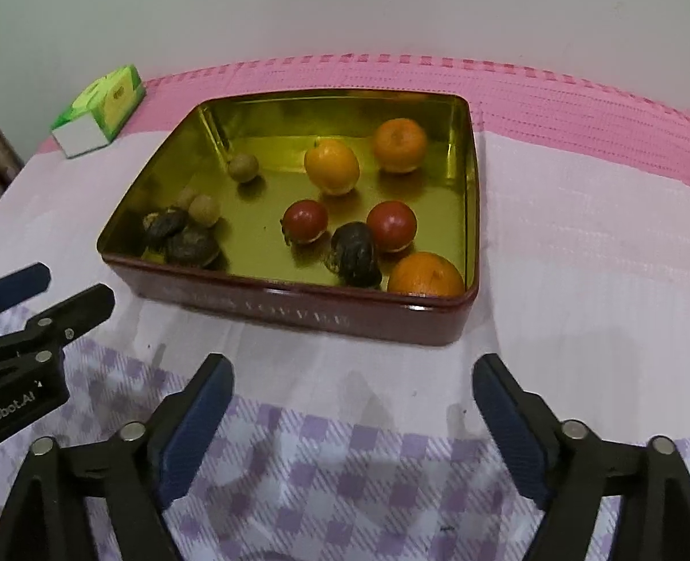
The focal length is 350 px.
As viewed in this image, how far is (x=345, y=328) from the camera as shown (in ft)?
0.617

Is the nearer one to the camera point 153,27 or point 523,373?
point 523,373

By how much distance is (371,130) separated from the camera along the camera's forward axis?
0.911 ft

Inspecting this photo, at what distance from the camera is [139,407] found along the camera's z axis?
0.186m

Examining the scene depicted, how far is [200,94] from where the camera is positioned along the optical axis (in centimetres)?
38.6

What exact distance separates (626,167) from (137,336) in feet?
1.419

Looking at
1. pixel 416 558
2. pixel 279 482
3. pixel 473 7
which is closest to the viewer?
pixel 416 558

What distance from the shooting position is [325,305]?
169mm

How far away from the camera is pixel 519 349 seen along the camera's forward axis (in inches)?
7.02

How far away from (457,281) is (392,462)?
3.83 inches

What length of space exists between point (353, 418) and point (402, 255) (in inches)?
4.10

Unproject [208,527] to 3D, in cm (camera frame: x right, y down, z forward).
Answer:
(-7.4, 13.4, 14.6)

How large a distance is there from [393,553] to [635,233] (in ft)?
0.899

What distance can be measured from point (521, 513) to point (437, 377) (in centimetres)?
8.7

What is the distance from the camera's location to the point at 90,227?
0.283m

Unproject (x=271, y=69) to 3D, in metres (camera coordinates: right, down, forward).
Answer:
(-0.097, -0.270, 0.390)

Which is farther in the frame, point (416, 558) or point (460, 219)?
point (460, 219)

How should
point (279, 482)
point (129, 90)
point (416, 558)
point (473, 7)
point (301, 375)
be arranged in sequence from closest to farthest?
1. point (416, 558)
2. point (279, 482)
3. point (301, 375)
4. point (473, 7)
5. point (129, 90)

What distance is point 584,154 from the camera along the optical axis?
255mm

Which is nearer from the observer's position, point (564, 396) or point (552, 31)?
point (564, 396)

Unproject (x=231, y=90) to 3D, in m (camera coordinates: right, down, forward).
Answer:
(-0.143, -0.233, 0.377)

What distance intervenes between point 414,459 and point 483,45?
0.426 meters

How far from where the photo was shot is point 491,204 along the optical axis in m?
0.233
